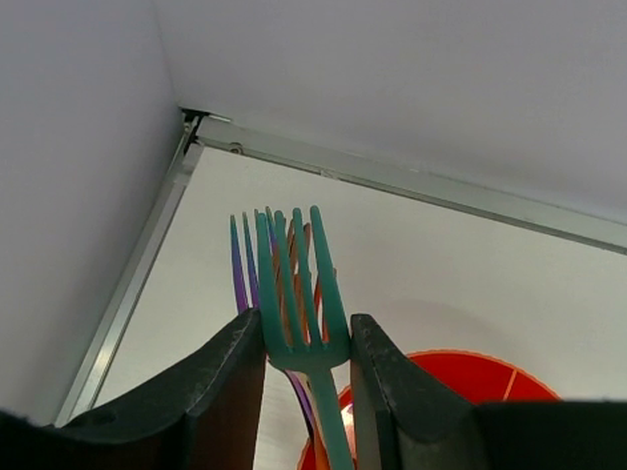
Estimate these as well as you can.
From the look of it, point x=64, y=49 is 27.9 centimetres from the camera.
In this image, the depth of point x=214, y=93 is roughly 40.9 centimetres.
Along the camera's viewing axis, point x=332, y=192 is 39.7 centimetres out.
The distance between the lens and point x=43, y=304 is 31.0 centimetres.
